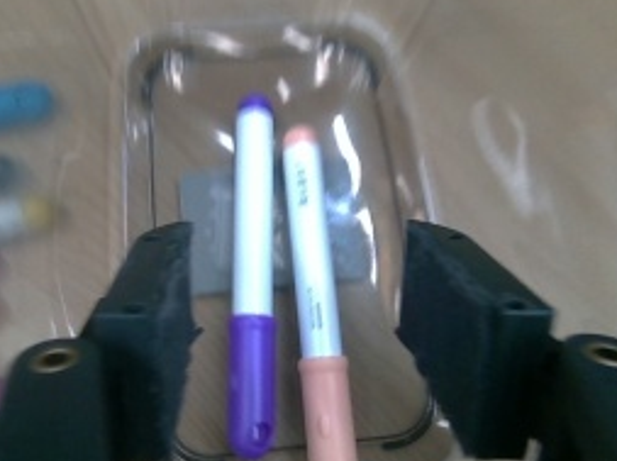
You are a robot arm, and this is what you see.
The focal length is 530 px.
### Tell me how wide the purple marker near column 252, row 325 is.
Somewhere near 1.4 cm.

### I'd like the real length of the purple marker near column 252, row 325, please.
Maybe 13.5 cm.

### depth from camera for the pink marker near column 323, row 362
It's about 18.2 cm away.

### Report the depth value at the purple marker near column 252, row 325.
About 18.2 cm from the camera.

